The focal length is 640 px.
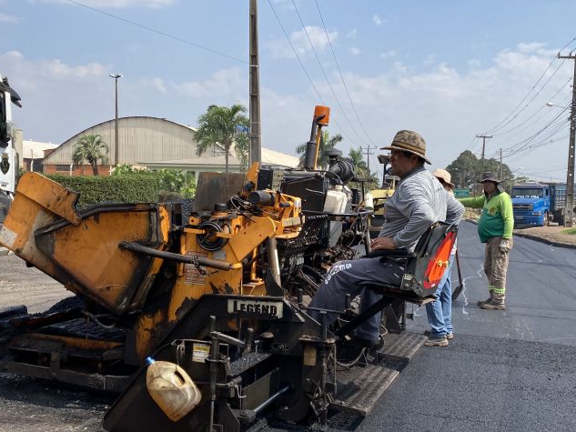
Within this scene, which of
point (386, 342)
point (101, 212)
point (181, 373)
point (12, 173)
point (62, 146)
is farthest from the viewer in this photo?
point (62, 146)

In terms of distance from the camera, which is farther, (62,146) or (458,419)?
(62,146)

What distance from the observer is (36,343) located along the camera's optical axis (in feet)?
14.4

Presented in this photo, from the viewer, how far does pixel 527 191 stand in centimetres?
3273

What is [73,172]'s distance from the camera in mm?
50662

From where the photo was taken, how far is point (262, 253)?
423 centimetres

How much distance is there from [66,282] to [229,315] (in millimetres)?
1176

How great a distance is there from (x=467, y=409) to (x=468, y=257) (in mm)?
9875

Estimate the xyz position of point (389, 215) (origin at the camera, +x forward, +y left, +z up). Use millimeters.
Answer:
(4133, -668, 6)

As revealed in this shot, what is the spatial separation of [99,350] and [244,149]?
35775mm

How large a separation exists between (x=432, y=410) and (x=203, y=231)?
1.94m

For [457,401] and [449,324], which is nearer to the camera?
[457,401]

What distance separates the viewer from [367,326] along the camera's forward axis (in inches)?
181

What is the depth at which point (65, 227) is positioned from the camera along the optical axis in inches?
165

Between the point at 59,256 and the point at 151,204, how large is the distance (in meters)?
0.75

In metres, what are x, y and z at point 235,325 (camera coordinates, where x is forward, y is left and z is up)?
(3.80, 0.31, -0.65)

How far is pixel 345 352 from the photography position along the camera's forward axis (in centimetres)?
475

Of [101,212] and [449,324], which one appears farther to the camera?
[449,324]

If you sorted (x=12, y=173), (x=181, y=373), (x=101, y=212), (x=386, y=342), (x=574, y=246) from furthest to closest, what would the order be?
(x=574, y=246), (x=12, y=173), (x=386, y=342), (x=101, y=212), (x=181, y=373)

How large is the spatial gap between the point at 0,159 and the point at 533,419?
8918 millimetres

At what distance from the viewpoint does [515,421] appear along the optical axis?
398 cm

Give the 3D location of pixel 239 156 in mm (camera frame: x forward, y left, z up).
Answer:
(41437, 3050, 3780)

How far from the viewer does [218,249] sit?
3.96 m
